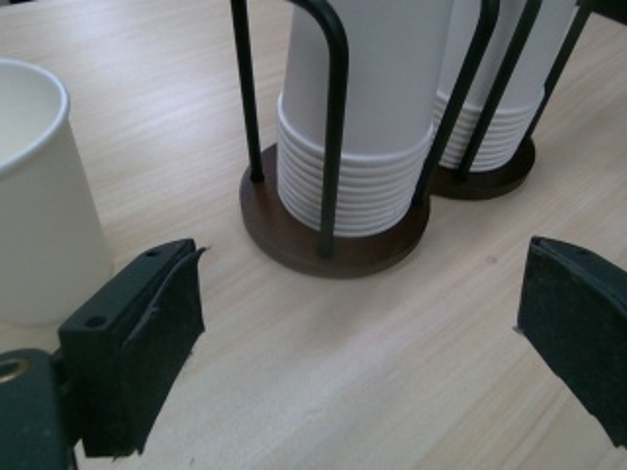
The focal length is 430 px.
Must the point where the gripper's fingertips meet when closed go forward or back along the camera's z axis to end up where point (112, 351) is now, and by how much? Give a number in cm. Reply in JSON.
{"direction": "back", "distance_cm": 5.0}

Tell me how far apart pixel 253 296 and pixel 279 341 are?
0.027 meters

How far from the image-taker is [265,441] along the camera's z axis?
16.5 centimetres

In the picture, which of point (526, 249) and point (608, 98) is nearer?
point (526, 249)

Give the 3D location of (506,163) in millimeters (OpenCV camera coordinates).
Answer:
(122, -45, 266)

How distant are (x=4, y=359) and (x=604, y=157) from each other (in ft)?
1.157

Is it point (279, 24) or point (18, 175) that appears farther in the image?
point (279, 24)

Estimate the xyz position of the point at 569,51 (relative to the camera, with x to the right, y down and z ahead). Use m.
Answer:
(0.145, -0.104, 0.236)

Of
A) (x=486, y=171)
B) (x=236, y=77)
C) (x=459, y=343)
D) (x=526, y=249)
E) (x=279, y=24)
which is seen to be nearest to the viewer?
(x=459, y=343)

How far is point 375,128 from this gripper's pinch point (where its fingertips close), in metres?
0.078

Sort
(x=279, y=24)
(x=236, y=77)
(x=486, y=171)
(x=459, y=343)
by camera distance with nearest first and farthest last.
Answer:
1. (x=459, y=343)
2. (x=486, y=171)
3. (x=236, y=77)
4. (x=279, y=24)

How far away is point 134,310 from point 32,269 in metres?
0.117

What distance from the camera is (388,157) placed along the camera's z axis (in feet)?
0.597

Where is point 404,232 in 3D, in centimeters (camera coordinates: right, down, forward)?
(4.9, -0.2, 22.6)

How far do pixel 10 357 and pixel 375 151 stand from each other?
0.145 metres

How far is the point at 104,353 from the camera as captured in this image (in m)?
0.064

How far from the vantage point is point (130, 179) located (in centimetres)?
25.2

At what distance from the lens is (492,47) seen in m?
0.206

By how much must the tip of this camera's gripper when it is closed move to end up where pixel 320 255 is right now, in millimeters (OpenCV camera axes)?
(-8, 3, 96)

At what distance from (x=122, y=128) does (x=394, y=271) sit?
201 mm

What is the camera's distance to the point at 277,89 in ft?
1.070

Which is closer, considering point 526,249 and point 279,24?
point 526,249

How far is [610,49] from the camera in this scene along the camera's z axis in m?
0.413

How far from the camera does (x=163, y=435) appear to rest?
6.46 inches

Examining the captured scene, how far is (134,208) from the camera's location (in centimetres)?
23.8

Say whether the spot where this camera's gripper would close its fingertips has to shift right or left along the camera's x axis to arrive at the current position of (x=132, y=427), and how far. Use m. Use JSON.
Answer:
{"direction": "left", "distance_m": 0.040}

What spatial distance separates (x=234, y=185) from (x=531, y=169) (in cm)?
19.7
